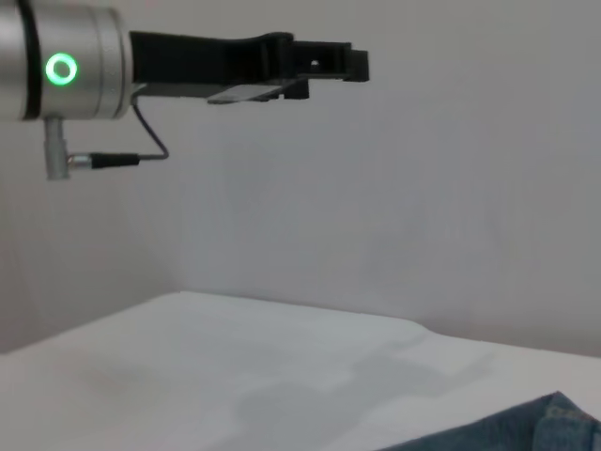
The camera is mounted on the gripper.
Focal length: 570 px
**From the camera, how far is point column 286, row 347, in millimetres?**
about 538 millimetres

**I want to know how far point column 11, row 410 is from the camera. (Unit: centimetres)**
about 48.4 centimetres

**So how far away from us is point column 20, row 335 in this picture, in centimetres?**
about 113.2 centimetres

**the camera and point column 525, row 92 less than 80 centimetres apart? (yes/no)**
yes

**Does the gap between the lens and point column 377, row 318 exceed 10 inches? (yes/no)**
yes

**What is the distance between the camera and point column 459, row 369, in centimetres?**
about 44.9 centimetres

